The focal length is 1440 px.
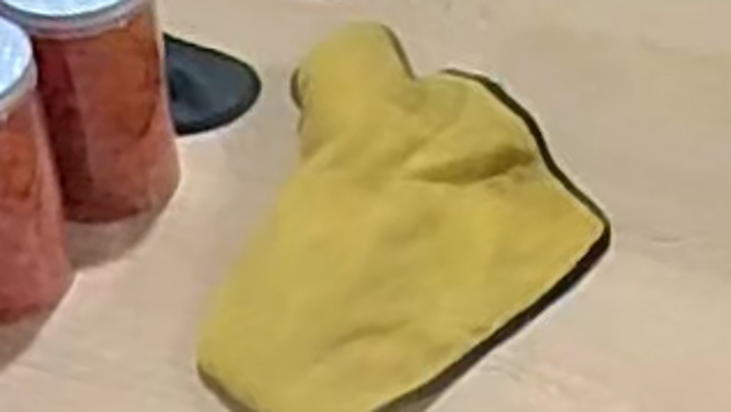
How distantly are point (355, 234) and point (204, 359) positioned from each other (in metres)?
0.104

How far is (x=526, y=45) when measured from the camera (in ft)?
3.161

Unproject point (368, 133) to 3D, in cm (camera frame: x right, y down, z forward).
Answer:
(0.2, -4.1, 81.4)

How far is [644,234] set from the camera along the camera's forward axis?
837mm

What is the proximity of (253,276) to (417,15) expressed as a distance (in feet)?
0.940

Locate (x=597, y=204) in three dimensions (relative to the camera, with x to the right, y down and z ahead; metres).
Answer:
(0.136, -0.001, 0.837)

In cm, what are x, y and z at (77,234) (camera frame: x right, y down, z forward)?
(-16.6, 1.7, 83.6)

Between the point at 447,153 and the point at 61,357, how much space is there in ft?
0.788

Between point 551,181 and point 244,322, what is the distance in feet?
0.661

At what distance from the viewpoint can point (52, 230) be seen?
2.569 feet

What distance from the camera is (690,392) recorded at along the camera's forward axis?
29.36 inches

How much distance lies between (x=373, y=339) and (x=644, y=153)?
0.821 feet

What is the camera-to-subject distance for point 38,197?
2.495 feet

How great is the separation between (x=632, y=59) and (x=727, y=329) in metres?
0.241

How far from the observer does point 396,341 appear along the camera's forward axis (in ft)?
2.437

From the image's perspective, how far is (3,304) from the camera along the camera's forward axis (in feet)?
2.559

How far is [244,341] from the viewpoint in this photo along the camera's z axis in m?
0.757

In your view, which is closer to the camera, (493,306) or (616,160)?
(493,306)

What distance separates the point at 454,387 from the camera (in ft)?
2.395

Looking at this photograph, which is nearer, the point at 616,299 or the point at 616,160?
the point at 616,299
